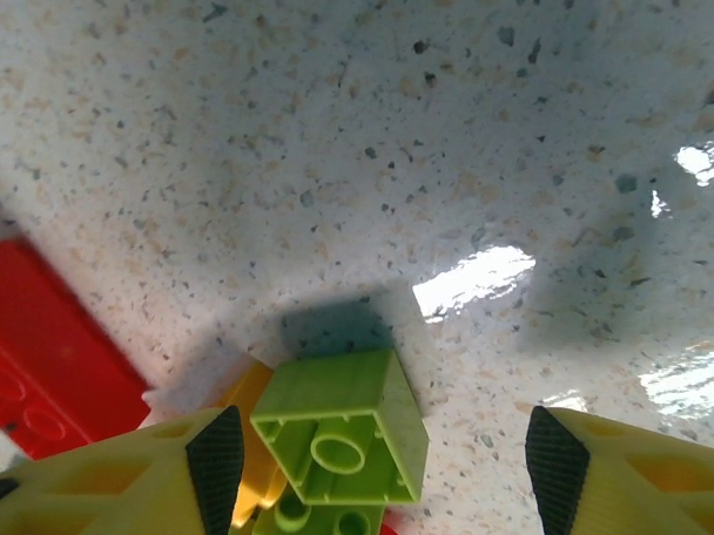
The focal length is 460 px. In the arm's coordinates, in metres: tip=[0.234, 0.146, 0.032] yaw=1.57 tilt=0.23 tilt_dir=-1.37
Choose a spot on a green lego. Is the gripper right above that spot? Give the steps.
Green lego: at (337, 420)
Where the gripper would land: (390, 407)
Error right in the image ≈ -0.012 m
Error up in the image ≈ -0.007 m
Image right, in the arm's axes = (cos(yaw), sin(yaw)) = (cos(1.57), sin(1.57)) = (0.001, 1.000)
Image up, in the arm's axes = (-sin(yaw), cos(yaw)) = (-1.000, 0.001)
Move = error right * image right + error up * image up = -0.012 * (0.001, 1.000) + (-0.007) * (-1.000, 0.001) = (0.007, -0.012) m
Goal = tip + move = (0.234, 0.146) + (0.007, -0.012) = (0.241, 0.134) m
Distance to move = sqrt(0.007^2 + (-0.012)^2) = 0.014 m
Lined up (within 0.02 m)? 0.014 < 0.02, so yes
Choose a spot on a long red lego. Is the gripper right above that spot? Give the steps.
Long red lego: at (72, 391)
Where the gripper would land: (390, 407)
Error right in the image ≈ -0.087 m
Error up in the image ≈ -0.014 m (measured parallel to the ground, though from here the point appears above the landing spot)
Image right, in the arm's axes = (cos(yaw), sin(yaw)) = (cos(1.57), sin(1.57)) = (0.001, 1.000)
Image up, in the arm's axes = (-sin(yaw), cos(yaw)) = (-1.000, 0.001)
Move = error right * image right + error up * image up = -0.087 * (0.001, 1.000) + (-0.014) * (-1.000, 0.001) = (0.014, -0.087) m
Goal = tip + move = (0.234, 0.146) + (0.014, -0.087) = (0.248, 0.059) m
Distance to move = sqrt(0.014^2 + (-0.087)^2) = 0.088 m
Lined up (within 0.02 m)? 0.088 >= 0.02, so no
